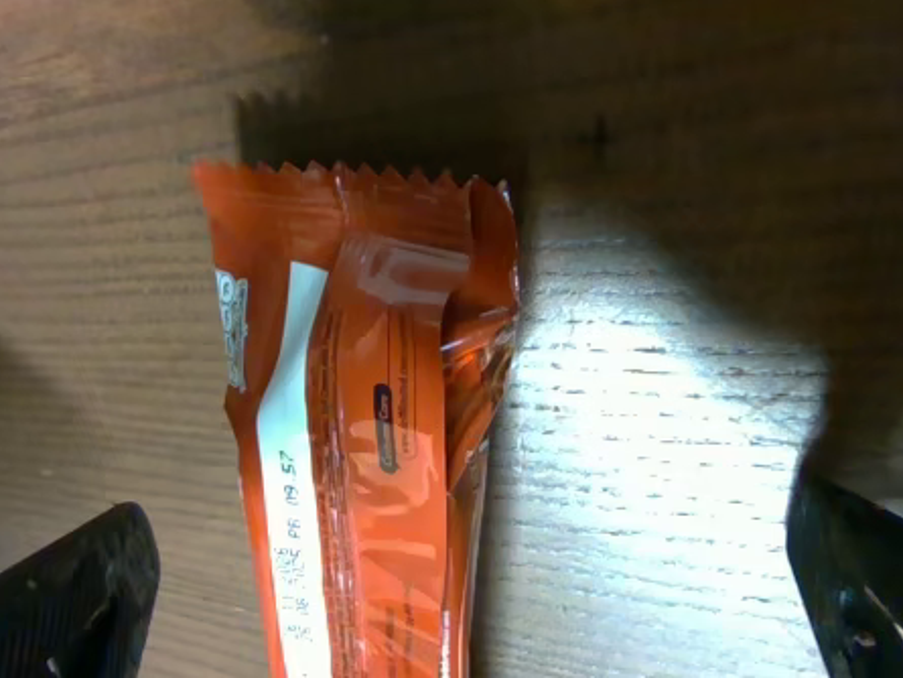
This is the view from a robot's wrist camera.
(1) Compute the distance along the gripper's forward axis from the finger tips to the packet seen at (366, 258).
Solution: 7 millimetres
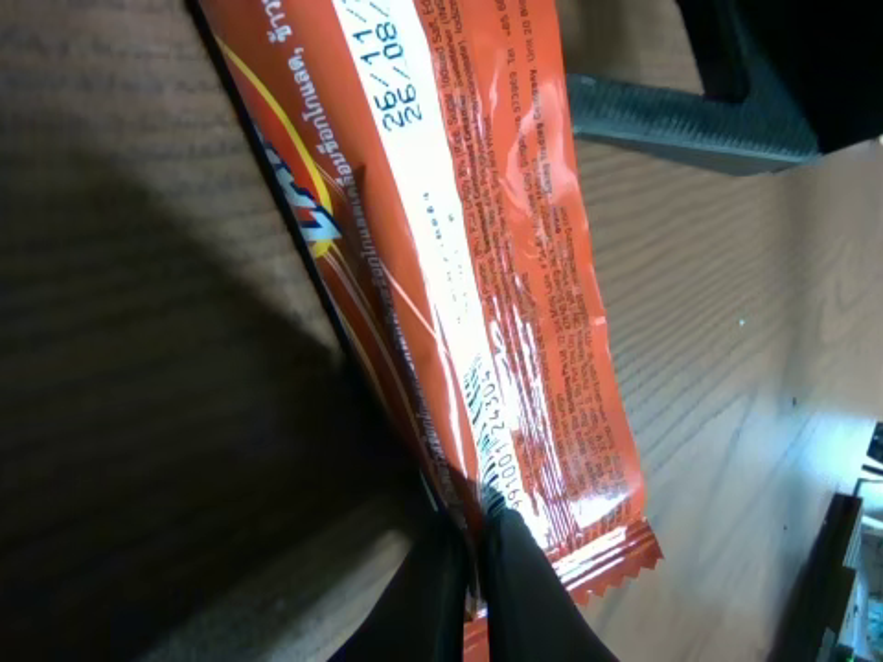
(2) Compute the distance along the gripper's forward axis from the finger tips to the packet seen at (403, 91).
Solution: 7 millimetres
